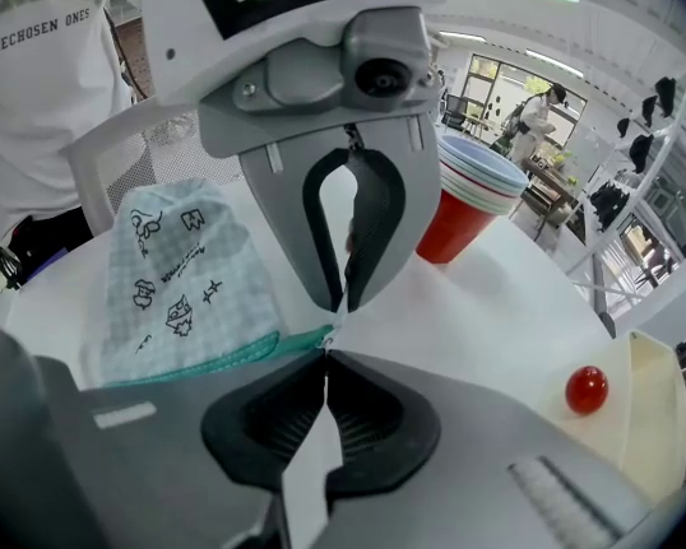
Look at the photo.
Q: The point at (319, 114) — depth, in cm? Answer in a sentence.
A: From the lens, the point at (319, 114) is about 7.4 centimeters away.
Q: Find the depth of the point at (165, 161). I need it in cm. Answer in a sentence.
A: The point at (165, 161) appears at a camera distance of 17.6 centimeters.
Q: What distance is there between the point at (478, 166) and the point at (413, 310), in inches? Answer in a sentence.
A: The estimated distance from the point at (413, 310) to the point at (478, 166) is 4.3 inches.
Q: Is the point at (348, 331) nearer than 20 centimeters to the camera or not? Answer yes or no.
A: yes
